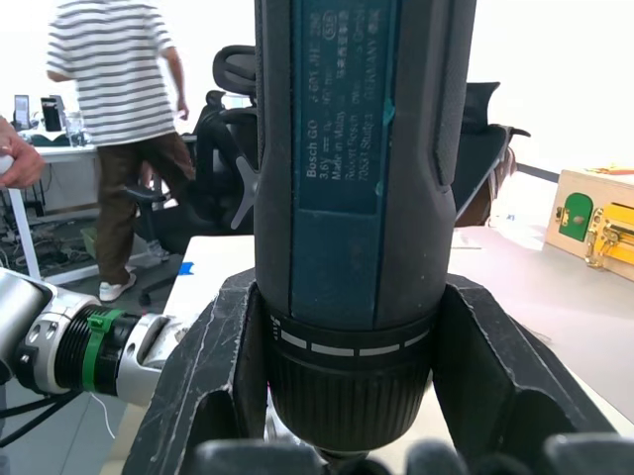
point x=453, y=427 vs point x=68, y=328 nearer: Point x=453, y=427.
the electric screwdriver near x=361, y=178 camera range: 6.1 centimetres.
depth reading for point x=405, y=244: 6.4 centimetres.
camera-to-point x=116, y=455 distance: 27.5 centimetres.
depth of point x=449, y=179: 6.6 centimetres.
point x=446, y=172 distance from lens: 6.5 centimetres.
